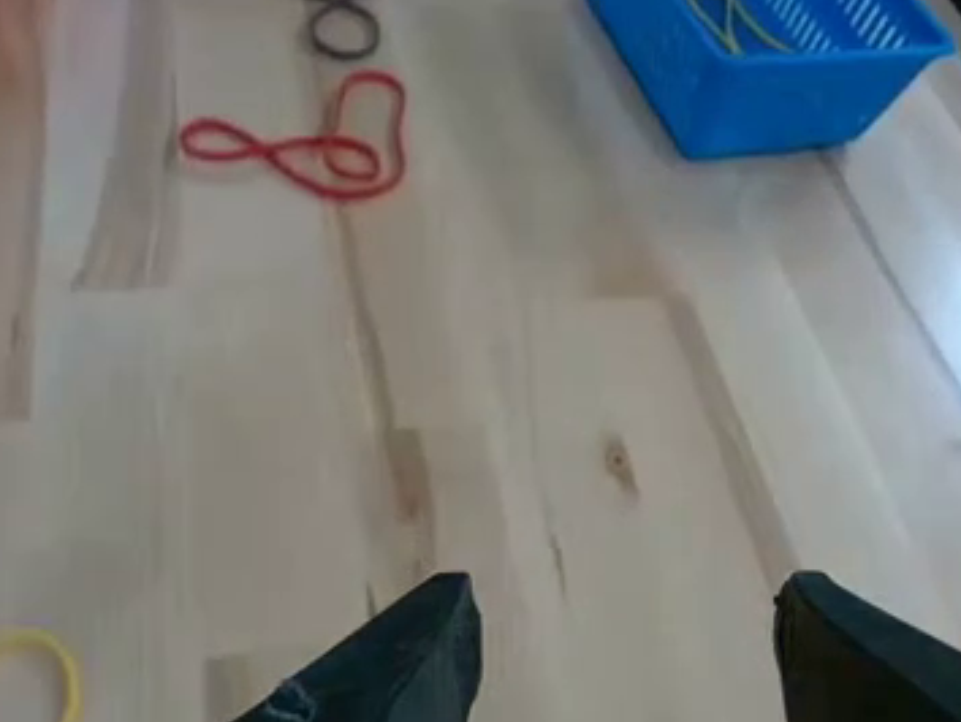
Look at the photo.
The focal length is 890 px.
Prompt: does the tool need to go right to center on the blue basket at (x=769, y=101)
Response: yep

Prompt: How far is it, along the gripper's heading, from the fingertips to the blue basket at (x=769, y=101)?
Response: approx. 279 mm

